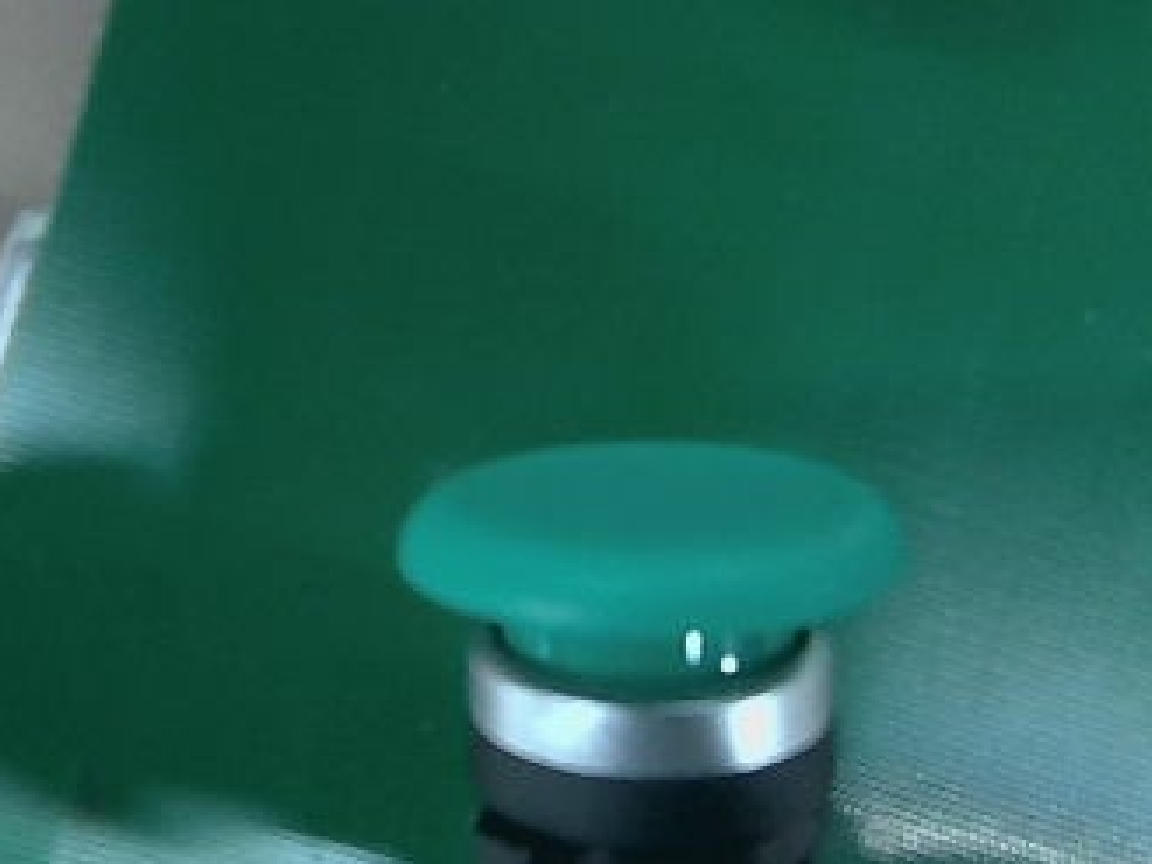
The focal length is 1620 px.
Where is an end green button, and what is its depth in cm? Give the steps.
Pixel: (632, 568)
Opposite edges: (400, 564), (898, 564)
Span in the image = 898 - 400 = 498 px
Actual span: about 4.0 cm
Depth = focal length * actual span / span in the image = 1620 * 4.0 / 498 = 13.0 cm
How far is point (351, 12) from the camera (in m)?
0.159
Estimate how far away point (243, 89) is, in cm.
16.0
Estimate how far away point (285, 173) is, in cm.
16.2
